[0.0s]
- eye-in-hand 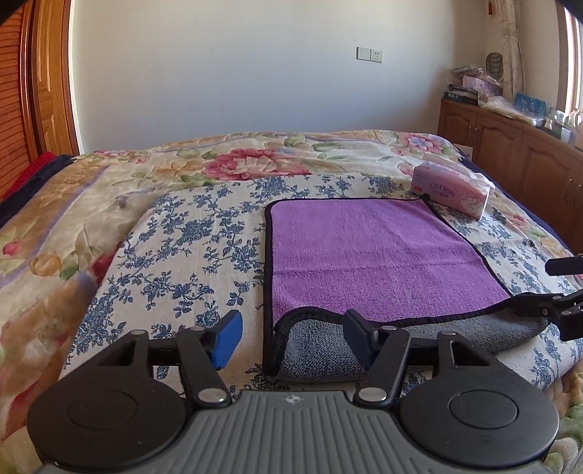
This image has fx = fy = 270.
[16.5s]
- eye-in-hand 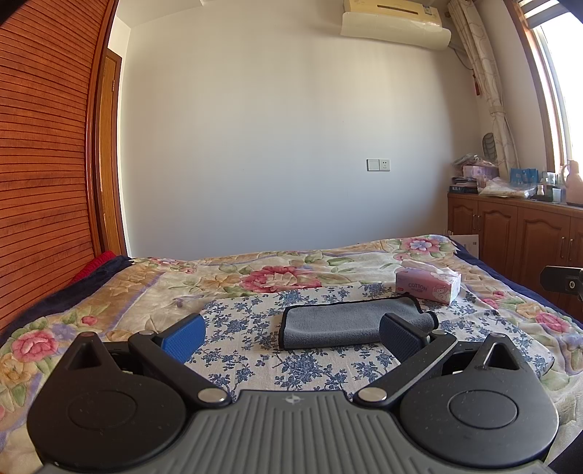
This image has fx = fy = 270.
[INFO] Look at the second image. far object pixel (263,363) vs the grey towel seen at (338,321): the grey towel seen at (338,321)
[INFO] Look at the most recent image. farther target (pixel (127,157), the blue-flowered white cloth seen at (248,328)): pixel (127,157)
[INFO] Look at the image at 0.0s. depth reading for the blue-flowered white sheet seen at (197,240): 338 mm
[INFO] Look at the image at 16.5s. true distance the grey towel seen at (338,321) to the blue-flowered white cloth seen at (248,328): 184 mm
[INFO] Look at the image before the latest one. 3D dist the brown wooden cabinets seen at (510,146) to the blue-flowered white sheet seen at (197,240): 1505 mm
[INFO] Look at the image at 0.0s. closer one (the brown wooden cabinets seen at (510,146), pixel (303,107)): the brown wooden cabinets seen at (510,146)
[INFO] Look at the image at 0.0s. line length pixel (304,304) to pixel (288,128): 1523 mm
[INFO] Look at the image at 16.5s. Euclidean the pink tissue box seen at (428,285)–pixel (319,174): 1356 mm
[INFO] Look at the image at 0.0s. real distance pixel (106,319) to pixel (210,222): 208 mm
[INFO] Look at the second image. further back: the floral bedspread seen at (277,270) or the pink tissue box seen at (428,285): the floral bedspread
